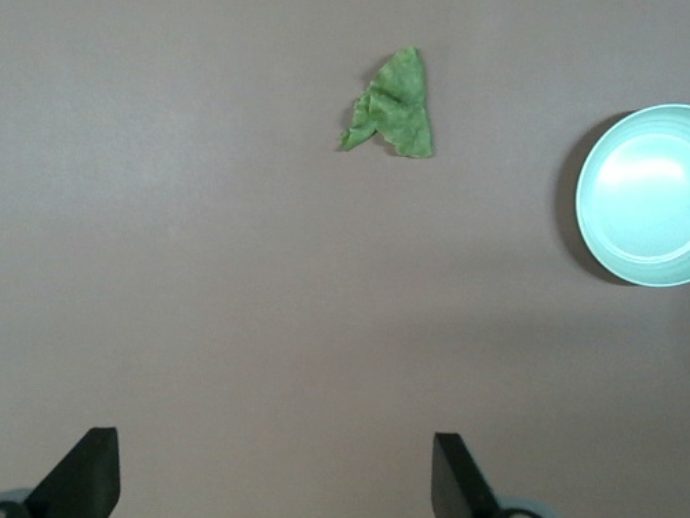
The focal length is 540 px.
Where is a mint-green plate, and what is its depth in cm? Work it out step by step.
Position in the image: (661, 182)
Endpoints: (661, 105), (661, 285)
Span in the image = 285 - 105 = 180 px
Physical span ≈ 19.8 cm
Depth = focal length · physical span / span in the image = 540 · 19.8 / 180 = 59.4 cm
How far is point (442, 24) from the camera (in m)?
0.581
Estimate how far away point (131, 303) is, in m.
0.617
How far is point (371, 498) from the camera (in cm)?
64.5
